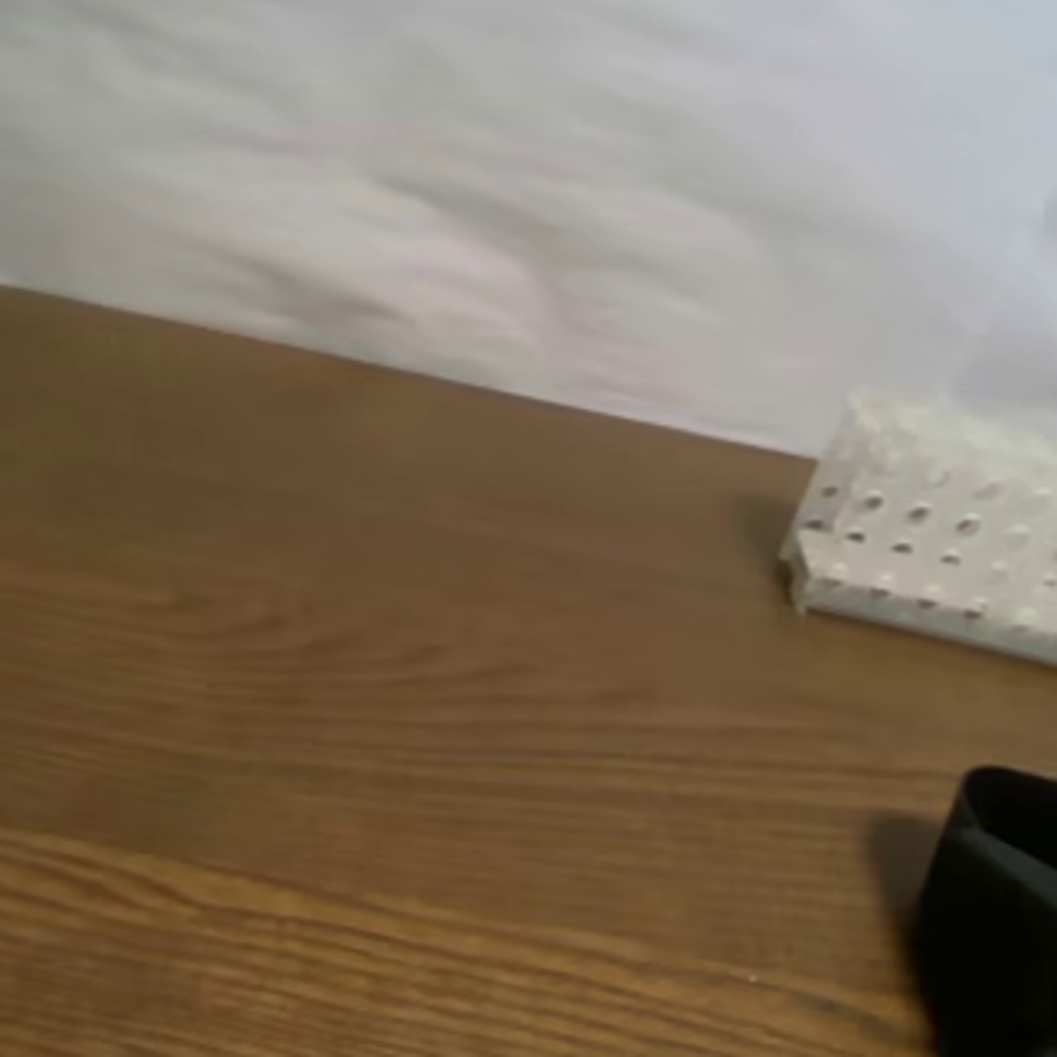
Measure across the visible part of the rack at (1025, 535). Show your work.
True size ≈ 9.9 cm
Opposite edges: (1002, 651), (1053, 437)
Size in pixels = sqrt((1053 - 1002)^2 + (651 - 437)^2) = 220 px
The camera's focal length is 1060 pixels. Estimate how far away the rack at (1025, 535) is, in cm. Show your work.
Distance = focal length * true size / size in pixels = 1060 * 9.9 / 220 = 47.7 cm
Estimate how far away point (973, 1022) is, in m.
0.084
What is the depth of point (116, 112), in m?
0.582
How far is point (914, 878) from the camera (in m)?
0.355
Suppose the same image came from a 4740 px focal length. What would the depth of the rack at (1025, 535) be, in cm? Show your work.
Distance = focal length * true size / size in pixels = 4740 * 9.9 / 220 = 213.3 cm
